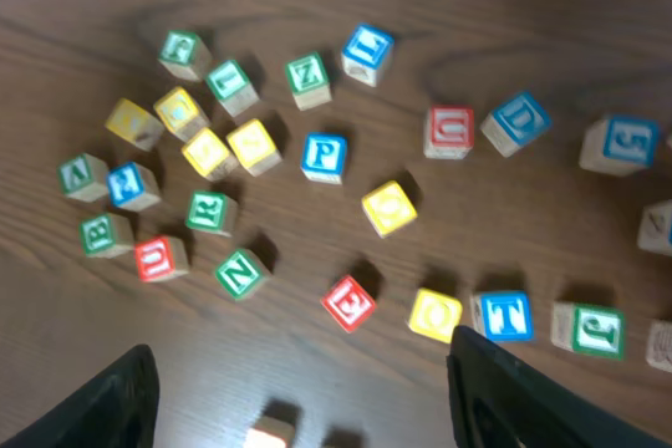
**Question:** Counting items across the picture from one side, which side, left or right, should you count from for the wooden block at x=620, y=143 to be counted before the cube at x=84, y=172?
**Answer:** right

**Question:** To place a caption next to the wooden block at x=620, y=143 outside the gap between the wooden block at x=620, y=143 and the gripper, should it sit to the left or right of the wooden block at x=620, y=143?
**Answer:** right

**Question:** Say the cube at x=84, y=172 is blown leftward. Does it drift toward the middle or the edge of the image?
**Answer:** the edge

